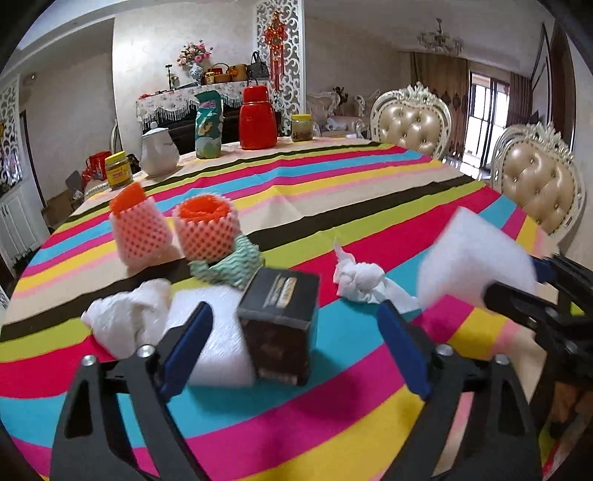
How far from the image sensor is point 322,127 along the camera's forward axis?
2.792 m

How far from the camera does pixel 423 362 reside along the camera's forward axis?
63mm

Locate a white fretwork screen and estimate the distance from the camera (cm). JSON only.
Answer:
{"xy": [302, 61], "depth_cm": 179.8}

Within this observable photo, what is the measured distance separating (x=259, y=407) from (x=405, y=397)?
0.361 ft

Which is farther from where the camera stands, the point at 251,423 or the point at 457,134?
the point at 457,134

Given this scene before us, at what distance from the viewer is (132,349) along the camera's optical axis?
127mm

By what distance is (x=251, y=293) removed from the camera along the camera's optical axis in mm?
117

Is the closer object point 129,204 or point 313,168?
point 129,204

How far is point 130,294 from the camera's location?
0.461 ft

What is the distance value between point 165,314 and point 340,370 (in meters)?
0.144

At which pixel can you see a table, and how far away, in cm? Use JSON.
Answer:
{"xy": [333, 192], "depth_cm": 42.8}

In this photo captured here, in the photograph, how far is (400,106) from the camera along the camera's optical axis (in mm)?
1084

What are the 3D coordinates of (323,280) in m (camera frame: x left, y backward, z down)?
(-0.029, -0.243, 0.040)

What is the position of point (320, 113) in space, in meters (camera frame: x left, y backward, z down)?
(-0.359, -2.979, -1.920)

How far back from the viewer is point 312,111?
2913 mm

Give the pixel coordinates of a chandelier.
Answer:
(439, 38)

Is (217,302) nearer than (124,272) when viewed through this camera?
Yes

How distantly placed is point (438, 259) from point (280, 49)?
2.809 meters

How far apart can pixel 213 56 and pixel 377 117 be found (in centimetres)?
215.0

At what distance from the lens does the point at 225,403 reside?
134 millimetres
